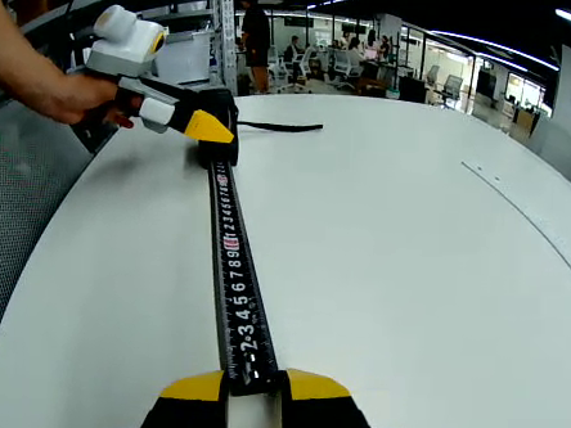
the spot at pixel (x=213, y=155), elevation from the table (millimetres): 18
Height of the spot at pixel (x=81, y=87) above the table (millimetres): 125
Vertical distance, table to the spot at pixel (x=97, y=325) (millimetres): 0
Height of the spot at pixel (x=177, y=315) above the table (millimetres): 0
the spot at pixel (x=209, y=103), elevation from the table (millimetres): 71
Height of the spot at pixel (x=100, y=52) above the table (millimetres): 157
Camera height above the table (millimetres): 134
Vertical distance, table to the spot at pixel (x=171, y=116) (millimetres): 71
